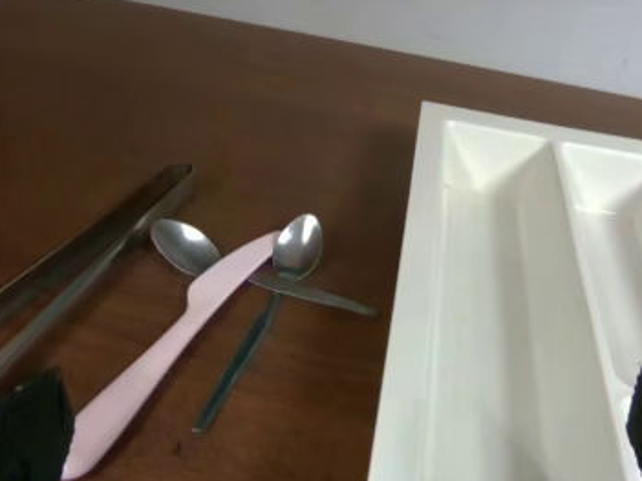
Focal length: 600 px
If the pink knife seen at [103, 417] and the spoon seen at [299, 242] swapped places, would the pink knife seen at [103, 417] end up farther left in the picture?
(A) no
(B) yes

A

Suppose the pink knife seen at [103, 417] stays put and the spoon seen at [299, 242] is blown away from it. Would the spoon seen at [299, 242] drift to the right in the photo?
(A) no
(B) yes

B

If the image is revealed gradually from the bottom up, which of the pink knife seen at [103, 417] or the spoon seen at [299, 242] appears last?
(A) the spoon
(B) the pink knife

A

